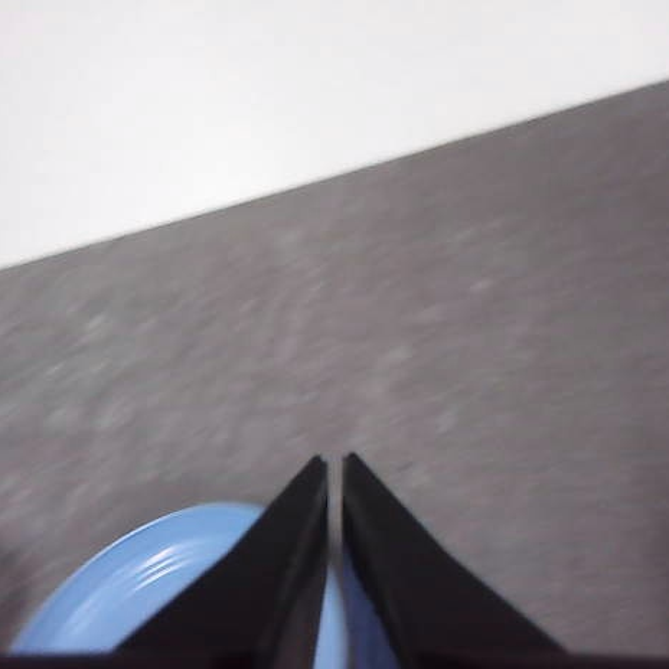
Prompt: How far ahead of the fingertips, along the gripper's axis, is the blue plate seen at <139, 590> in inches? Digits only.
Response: 7.7

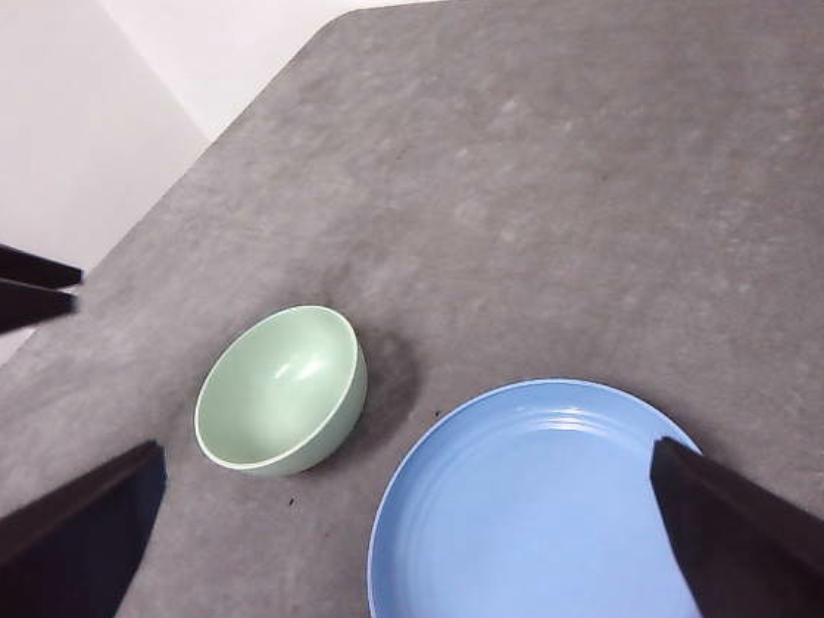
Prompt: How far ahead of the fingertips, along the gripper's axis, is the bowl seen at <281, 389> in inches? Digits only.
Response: 14.7

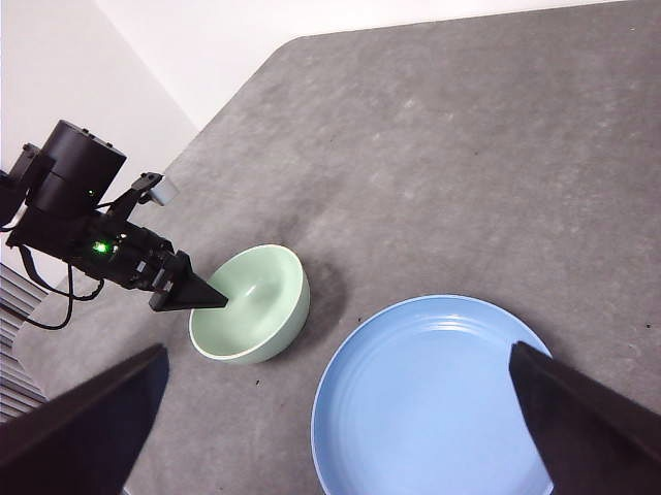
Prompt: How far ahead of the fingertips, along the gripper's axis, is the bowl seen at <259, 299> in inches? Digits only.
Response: 14.7

